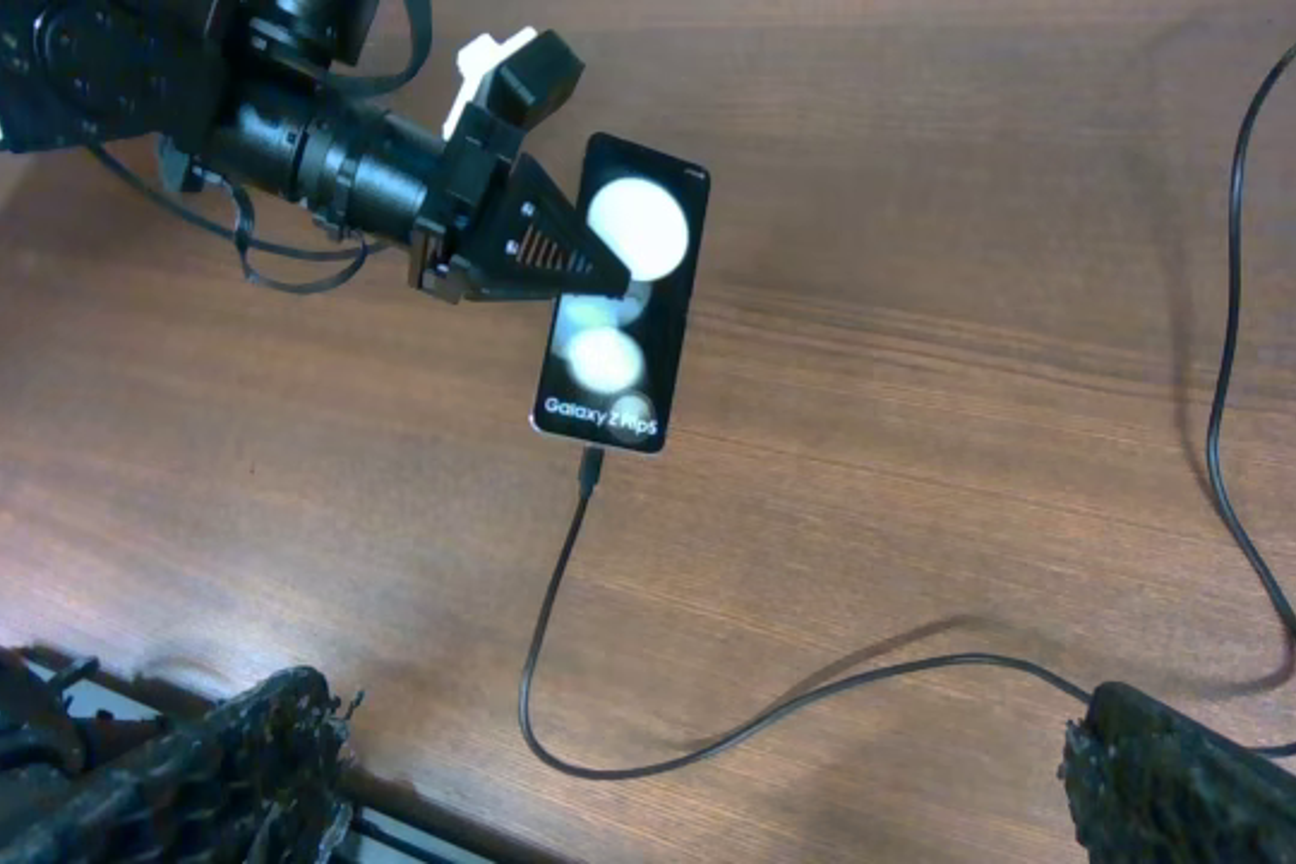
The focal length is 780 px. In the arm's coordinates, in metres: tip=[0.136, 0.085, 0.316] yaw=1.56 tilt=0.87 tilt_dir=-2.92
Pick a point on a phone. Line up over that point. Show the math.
Phone: at (642, 202)
Where the gripper would land: (890, 754)
Offset right in the image ~ -0.100 m
Offset up in the image ~ 0.271 m
Image right, in the arm's axes = (cos(yaw), sin(yaw)) = (cos(1.56), sin(1.56)) = (0.011, 1.000)
Image up, in the arm's axes = (-sin(yaw), cos(yaw)) = (-1.000, 0.011)
Move = offset right * image right + offset up * image up = -0.100 * (0.011, 1.000) + 0.271 * (-1.000, 0.011) = (-0.272, -0.097) m
Target = tip + move = (0.136, 0.085) + (-0.272, -0.097) = (-0.136, -0.012) m
Distance to move = sqrt((-0.272)**2 + (-0.097)**2) = 0.289 m
Lined up before the move (within 0.02 m)? 0.289 >= 0.02, so no
